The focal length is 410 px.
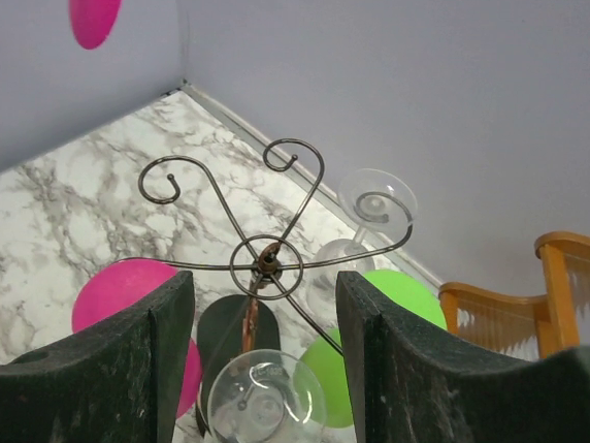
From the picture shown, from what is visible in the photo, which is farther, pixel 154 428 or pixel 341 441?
pixel 341 441

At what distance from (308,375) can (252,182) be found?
0.563 meters

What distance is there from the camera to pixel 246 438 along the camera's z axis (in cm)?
22.8

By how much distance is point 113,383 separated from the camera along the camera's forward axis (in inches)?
2.88

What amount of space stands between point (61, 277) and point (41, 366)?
2.063 ft

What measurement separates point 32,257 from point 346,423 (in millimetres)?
535

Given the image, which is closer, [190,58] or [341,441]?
[341,441]

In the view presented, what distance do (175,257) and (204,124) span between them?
32.5 centimetres

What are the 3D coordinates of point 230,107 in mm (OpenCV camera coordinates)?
(-141, -247, 885)

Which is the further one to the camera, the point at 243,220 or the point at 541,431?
the point at 243,220

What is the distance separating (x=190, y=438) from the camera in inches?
20.10

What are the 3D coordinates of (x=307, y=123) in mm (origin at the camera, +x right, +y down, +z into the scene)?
(23, -179, 746)

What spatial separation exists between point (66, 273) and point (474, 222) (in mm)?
627

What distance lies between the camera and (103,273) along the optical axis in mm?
263

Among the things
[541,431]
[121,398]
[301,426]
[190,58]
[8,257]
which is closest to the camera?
[541,431]

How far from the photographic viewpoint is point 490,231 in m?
0.604

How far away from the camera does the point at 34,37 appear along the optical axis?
642 millimetres

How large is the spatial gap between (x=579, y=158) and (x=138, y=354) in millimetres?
535

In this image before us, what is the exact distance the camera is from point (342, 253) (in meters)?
0.421

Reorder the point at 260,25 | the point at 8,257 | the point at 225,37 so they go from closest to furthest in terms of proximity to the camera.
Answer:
the point at 8,257
the point at 260,25
the point at 225,37

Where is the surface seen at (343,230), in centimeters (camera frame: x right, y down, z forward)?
(8.9, 1.7, 74.6)

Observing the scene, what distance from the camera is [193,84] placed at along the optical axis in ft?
3.047

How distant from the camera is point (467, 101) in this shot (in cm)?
52.4
